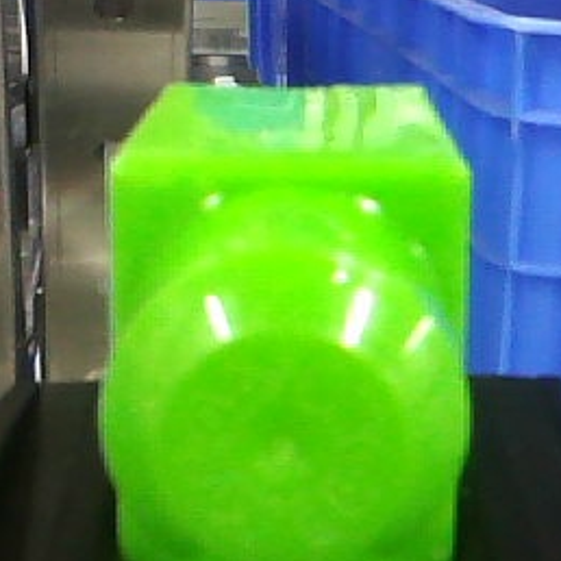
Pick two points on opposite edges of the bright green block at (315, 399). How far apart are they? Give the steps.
Real size: about 2.9 cm
Opposite edges: (101, 399), (468, 399)
Size in pixels = 468 - 101 = 367 px
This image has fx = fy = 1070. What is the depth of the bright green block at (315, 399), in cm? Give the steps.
Distance = focal length * real size / size in pixels = 1070 * 2.9 / 367 = 8.5 cm
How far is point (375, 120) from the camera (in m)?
0.104
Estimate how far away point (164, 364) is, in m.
0.082
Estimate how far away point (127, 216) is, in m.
0.095
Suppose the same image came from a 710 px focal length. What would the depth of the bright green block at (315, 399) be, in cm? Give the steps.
Distance = focal length * real size / size in pixels = 710 * 2.9 / 367 = 5.6 cm
